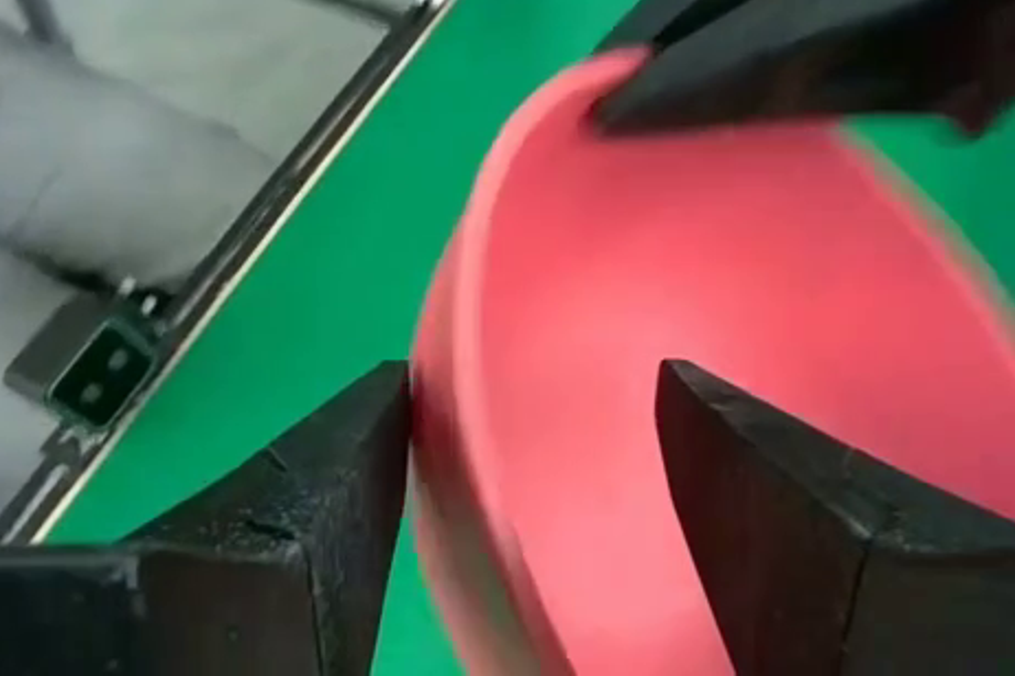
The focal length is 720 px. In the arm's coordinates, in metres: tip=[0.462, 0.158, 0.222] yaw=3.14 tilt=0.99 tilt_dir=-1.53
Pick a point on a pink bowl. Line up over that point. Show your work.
Pink bowl: at (730, 249)
Spot straight below the gripper: (544, 642)
Offset right in the picture ≈ 0.047 m
Offset up in the picture ≈ 0.061 m
Picture right, in the arm's axes = (cos(yaw), sin(yaw)) = (cos(3.14), sin(3.14)) = (-1.000, 0.002)
Picture up, in the arm's axes = (-sin(yaw), cos(yaw)) = (-0.002, -1.000)
Move = offset right * picture right + offset up * picture up = 0.047 * (-1.000, 0.002) + 0.061 * (-0.002, -1.000) = (-0.047, -0.061) m
Target = tip + move = (0.462, 0.158) + (-0.047, -0.061) = (0.415, 0.097) m
Length of the move = sqrt((-0.047)^2 + (-0.061)^2) = 0.077 m
Lined up to begin with (within 0.02 m)? 0.077 >= 0.02, so no
